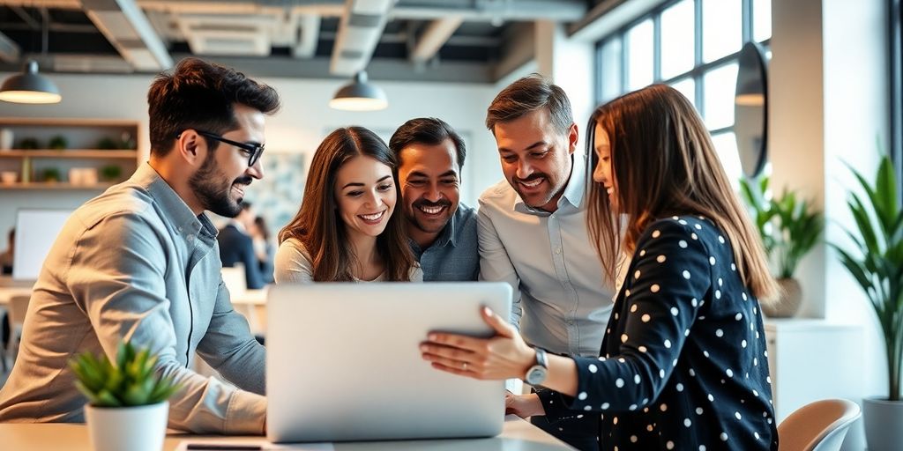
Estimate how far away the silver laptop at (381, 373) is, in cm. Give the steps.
Edges: (266, 382), (505, 382)
Real size ≈ 38.3 cm
Size in the image = 505 − 266 = 239 px
Focal length ≈ 930 px
Depth = focal length × real size ÷ size in the image = 930 × 38.3 ÷ 239 = 149.0 cm
